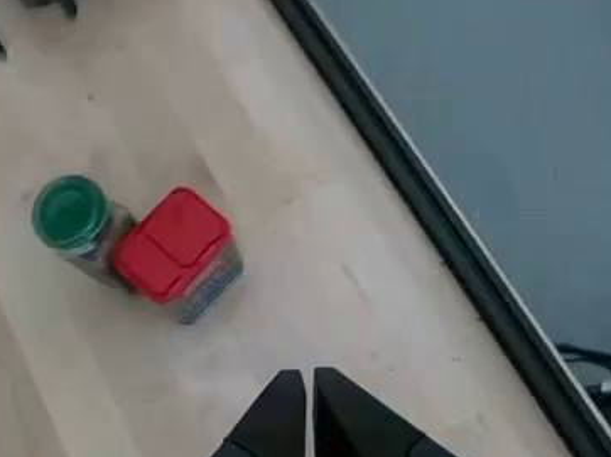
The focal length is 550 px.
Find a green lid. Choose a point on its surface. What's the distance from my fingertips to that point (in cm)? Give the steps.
Where the fingertips would meet: pixel (303, 389), depth: about 10.9 cm
Green lid: pixel (71, 203), depth: about 30.5 cm
Forward = object depth - fingertip depth = 30.5 - 10.9 = 19.6 cm
Right of the fingertips: about -11.1 cm
Down from the fingertips: about -7.1 cm
Distance = sqrt(forward^2 + right^2 + down^2) = sqrt(19.6^2 + (-11.1)^2 + (-7.1)^2) = 23.6 cm
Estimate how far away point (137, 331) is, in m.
0.396
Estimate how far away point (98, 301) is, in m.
0.403
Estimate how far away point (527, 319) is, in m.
0.355
